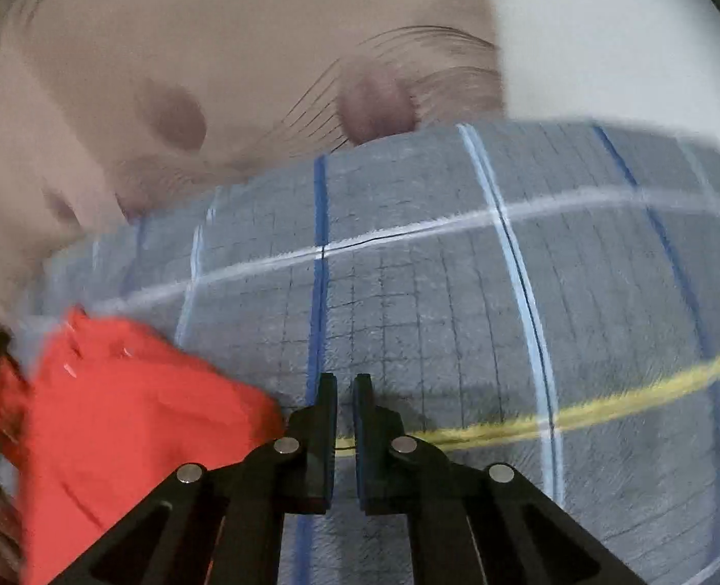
Check whether the distance from the camera to the point at (576, 218) exceeds 9 centimetres. Reply YES or NO. -> YES
Please report the distance between the lens and the point at (381, 505). Report lengths in cm. -> 6.6 centimetres
Can you measure the point at (233, 163) to the point at (517, 81), in cm? -> 23.9 centimetres
Depth reading at the point at (233, 163), in cm? -> 24.2 centimetres
Quick one: depth of the point at (341, 371), in cm? -> 15.0 centimetres
